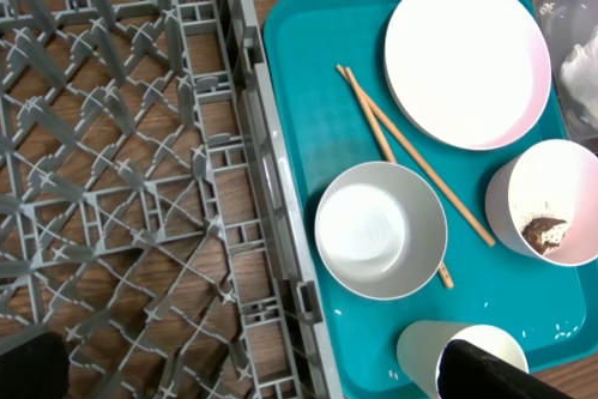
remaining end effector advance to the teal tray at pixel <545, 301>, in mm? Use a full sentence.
The along-axis distance from the fingertips to the teal tray at pixel <545, 301> works out to 251 millimetres.
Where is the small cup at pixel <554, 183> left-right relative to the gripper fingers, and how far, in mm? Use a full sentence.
The side-to-side move that centers the gripper on the small cup at pixel <554, 183> is 308 millimetres right.
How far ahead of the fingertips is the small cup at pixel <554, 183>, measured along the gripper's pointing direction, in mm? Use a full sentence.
In the pointing direction, the distance still to close between the jaws and the small cup at pixel <554, 183> is 301 millimetres.
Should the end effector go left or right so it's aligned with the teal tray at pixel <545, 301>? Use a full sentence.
With respect to the fingers, the teal tray at pixel <545, 301> is located on the right.
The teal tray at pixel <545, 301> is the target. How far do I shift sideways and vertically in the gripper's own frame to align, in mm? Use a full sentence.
The in-plane displacement from the gripper axis to the teal tray at pixel <545, 301> amounts to 302 millimetres right and 182 millimetres down.
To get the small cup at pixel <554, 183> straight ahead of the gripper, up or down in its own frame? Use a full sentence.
For pointing at the small cup at pixel <554, 183>, the required vertical shift in the end effector's frame is down.
